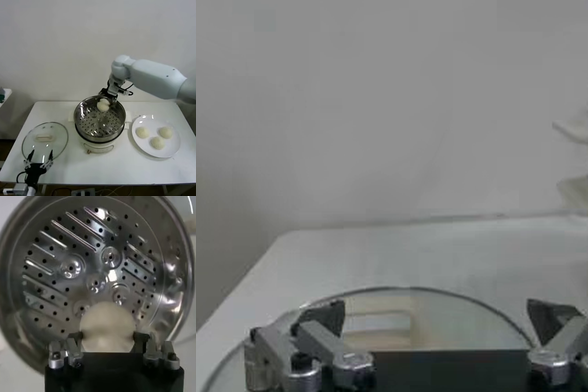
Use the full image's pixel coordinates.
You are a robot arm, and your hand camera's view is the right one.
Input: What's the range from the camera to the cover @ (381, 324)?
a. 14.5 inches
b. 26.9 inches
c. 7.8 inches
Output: a.
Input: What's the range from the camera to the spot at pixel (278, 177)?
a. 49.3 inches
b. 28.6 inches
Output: b.
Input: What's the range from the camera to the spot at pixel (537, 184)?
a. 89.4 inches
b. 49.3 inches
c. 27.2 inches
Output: c.
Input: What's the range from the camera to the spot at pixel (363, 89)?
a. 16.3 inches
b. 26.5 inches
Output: b.
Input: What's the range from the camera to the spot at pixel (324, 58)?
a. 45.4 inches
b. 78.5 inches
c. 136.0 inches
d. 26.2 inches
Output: d.
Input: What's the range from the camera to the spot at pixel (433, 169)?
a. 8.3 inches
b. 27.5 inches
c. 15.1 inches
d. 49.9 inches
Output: b.
